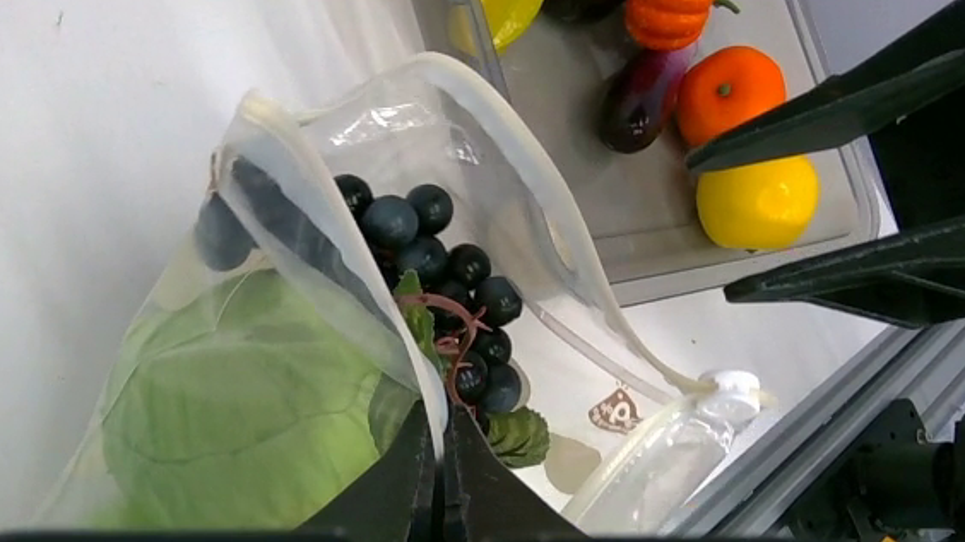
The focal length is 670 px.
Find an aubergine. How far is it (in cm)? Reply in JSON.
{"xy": [640, 100], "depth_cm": 44.3}
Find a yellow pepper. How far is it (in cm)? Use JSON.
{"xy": [757, 206], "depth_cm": 44.9}
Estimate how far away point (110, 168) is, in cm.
31.9
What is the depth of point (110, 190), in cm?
31.6
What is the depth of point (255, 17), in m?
0.37
